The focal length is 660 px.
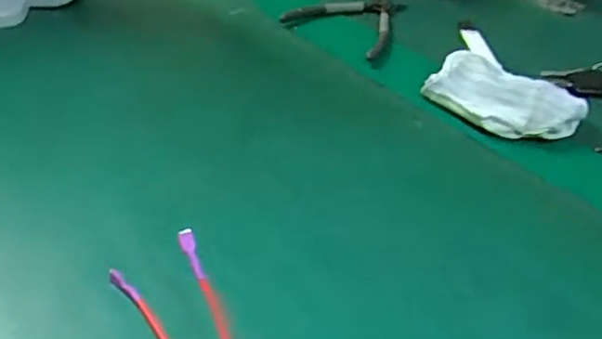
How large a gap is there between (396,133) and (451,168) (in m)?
0.056

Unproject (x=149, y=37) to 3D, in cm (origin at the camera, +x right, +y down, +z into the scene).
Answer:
(-14.6, -12.7, 63.7)

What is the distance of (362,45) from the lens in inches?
25.47

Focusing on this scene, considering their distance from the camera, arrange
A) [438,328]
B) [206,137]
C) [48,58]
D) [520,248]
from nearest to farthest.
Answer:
[438,328] → [520,248] → [206,137] → [48,58]

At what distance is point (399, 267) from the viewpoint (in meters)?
0.432

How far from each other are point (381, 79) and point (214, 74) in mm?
153

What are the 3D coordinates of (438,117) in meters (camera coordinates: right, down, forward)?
(0.118, -0.044, 0.563)

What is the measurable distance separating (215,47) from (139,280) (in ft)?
0.930

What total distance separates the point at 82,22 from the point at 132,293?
0.351 m

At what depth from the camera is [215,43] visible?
625 mm

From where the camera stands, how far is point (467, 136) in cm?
54.8

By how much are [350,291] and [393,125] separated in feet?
0.598

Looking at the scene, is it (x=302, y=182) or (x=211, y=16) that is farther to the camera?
(x=211, y=16)

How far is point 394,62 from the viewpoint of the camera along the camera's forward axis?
2.085 feet

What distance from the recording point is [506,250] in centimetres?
45.4

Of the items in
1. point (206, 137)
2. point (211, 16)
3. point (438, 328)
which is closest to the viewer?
point (438, 328)

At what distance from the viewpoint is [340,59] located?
62.4 centimetres

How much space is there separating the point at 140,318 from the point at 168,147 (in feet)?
0.533

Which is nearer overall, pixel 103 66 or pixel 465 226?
pixel 465 226

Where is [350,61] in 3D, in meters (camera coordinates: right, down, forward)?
(0.047, -0.102, 0.624)

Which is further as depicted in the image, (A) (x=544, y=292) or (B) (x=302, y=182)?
(B) (x=302, y=182)

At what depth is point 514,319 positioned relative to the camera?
41.5 centimetres

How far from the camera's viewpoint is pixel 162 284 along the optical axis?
0.398m
